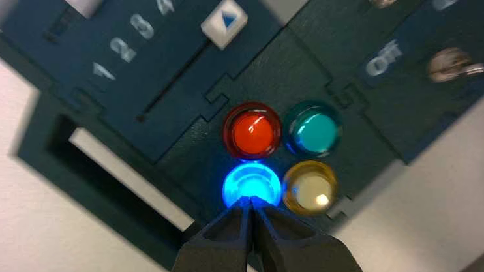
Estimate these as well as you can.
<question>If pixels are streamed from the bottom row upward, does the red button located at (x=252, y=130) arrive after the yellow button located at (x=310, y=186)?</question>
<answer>Yes</answer>
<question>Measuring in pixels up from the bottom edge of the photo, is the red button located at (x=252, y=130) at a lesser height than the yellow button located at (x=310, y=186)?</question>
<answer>No</answer>
